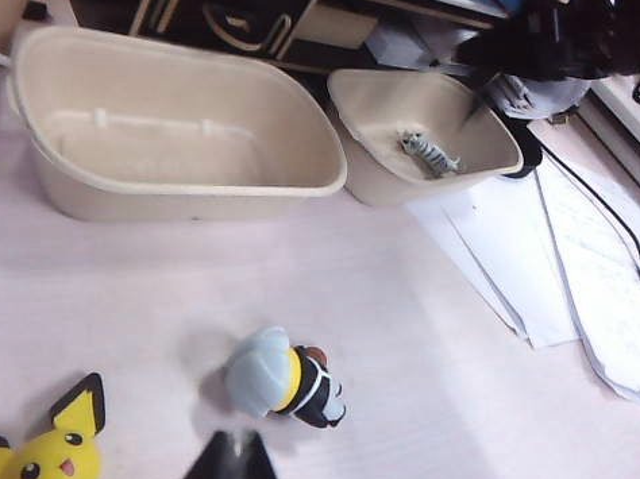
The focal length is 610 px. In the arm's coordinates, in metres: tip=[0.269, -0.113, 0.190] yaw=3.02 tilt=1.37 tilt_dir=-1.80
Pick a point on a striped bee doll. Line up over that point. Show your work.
Striped bee doll: at (286, 377)
Going straight down, the gripper lands: below the image
Error right in the image ≈ 0.069 m
Error up in the image ≈ 0.106 m
Image right, in the arm's axes = (cos(yaw), sin(yaw)) = (cos(3.02), sin(3.02)) = (-0.993, 0.121)
Image up, in the arm's axes = (-sin(yaw), cos(yaw)) = (-0.121, -0.993)
Move = error right * image right + error up * image up = 0.069 * (-0.993, 0.121) + 0.106 * (-0.121, -0.993) = (-0.081, -0.097) m
Target = tip + move = (0.269, -0.113) + (-0.081, -0.097) = (0.188, -0.210) m
Length of the move = sqrt((-0.081)^2 + (-0.097)^2) = 0.126 m
Already lined up (within 0.02 m)? 0.126 >= 0.02, so no
